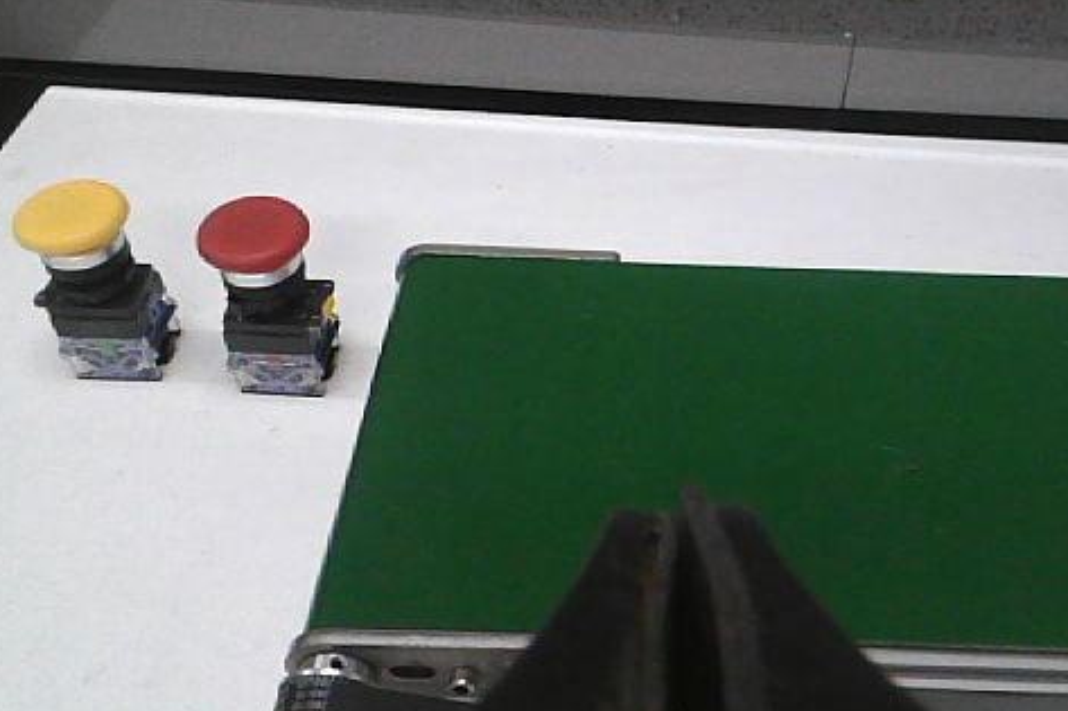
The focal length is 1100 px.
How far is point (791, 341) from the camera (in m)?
0.38
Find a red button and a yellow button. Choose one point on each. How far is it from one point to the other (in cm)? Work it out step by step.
Red button: at (251, 235), depth ≈ 39.6 cm
Yellow button: at (71, 217), depth ≈ 39.8 cm
Gap across the image ≈ 6.5 cm
Depth gap = 39.8 - 39.6 = 0.2 cm
Total distance = √(gap across the image² + depth gap²) = √(6.5² + 0.2²) = 6.5 cm
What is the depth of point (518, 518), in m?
0.33
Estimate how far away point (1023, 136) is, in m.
0.59
